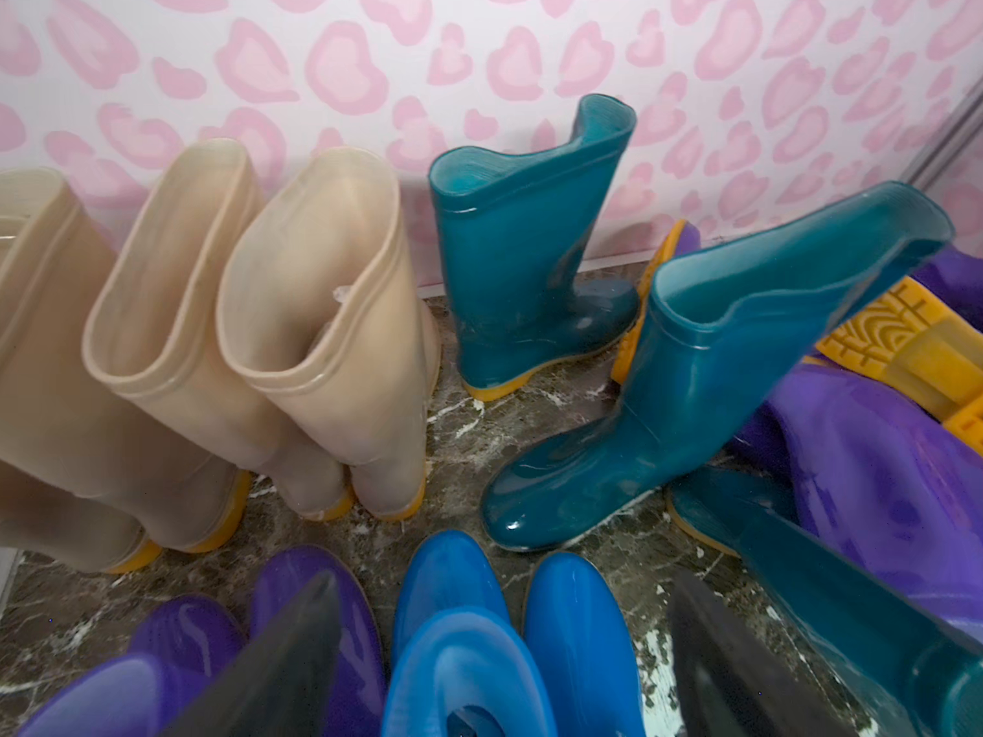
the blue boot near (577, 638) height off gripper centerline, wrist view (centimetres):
down by 23.2
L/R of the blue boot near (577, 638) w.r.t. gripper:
right
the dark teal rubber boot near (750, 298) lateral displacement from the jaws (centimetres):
right by 11.2
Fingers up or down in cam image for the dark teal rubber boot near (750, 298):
up
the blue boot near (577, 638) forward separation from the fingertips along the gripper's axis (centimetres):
13.0
